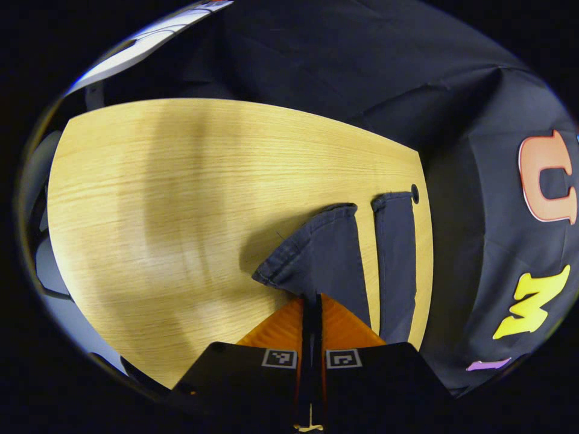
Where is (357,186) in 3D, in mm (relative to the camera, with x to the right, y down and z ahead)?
(89, -46, 240)

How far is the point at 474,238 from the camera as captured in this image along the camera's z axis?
35.4 cm

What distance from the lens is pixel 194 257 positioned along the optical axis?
0.120m

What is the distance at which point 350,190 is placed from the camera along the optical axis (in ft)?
0.754

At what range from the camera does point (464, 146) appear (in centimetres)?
33.4

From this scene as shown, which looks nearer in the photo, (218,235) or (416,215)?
(218,235)

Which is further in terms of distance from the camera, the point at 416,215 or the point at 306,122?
the point at 416,215

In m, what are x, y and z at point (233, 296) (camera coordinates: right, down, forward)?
(-0.045, 0.068, 0.132)

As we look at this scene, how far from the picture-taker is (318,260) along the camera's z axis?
17.4 cm

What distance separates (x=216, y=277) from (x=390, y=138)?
0.688m

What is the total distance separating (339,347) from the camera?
0.070m

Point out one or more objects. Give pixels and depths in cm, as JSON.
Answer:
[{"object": "tabletop", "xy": [174, 181], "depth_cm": 11.6}]

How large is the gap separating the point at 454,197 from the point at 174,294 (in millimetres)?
634

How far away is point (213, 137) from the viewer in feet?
0.436

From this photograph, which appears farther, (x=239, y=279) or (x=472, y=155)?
(x=472, y=155)

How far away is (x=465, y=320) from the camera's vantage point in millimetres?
347

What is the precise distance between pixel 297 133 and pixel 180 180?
0.128 metres

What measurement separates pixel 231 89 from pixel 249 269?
2.232 ft
